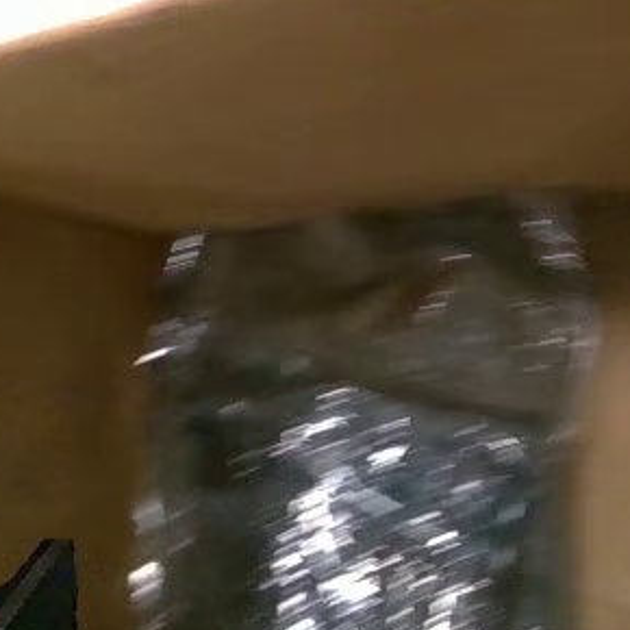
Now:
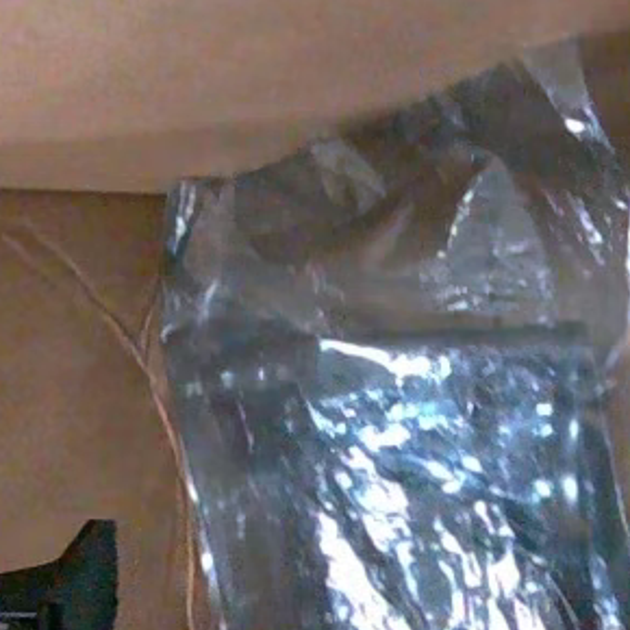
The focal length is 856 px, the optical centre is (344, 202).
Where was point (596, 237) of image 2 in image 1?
[556, 343]
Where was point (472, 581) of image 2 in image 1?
[396, 616]
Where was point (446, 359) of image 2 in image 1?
[406, 423]
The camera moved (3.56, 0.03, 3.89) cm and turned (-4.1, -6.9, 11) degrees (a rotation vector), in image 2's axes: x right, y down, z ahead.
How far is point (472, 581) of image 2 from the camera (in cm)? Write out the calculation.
In image 1: (396, 616)
Lens distortion: small
Without the rotation = (396, 616) rotated by (4.1, 6.9, -11) degrees = (569, 524)
Shift in x = 569 - 472 = 97 px
Pixels from centre = 569 - 344 = 225 px
Depth = (focal length · move right - pixels from centre · move ahead) / shift = (856 · 3.56 - 225 · 3.89) / 97 = (3047.36 - 875.25) / 97 = 2172.11 / 97 = 22.4 cm
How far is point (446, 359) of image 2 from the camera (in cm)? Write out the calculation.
In image 1: (406, 423)
Lens distortion: small
Without the rotation = (406, 423) rotated by (4.1, 6.9, -11) degrees = (544, 337)
Shift in x = 544 - 446 = 98 px
Pixels from centre = 544 - 344 = 200 px
Depth = (focal length · move right - pixels from centre · move ahead) / shift = (856 · 3.56 - 200 · 3.89) / 98 = (3047.36 - 778) / 98 = 2269.36 / 98 = 23.2 cm
